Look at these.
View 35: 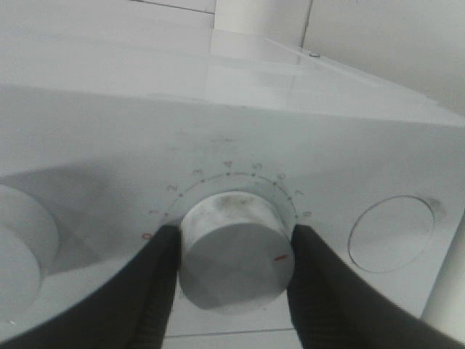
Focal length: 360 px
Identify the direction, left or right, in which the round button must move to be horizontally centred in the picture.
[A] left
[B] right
A
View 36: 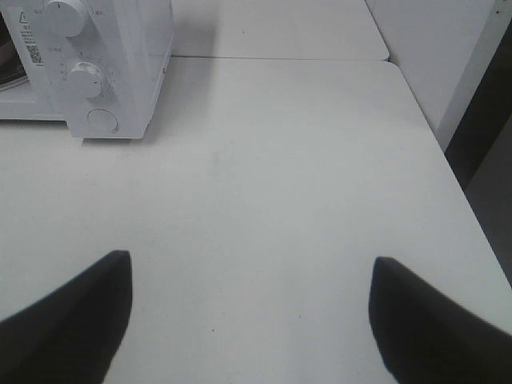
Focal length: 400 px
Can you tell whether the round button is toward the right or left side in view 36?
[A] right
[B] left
B
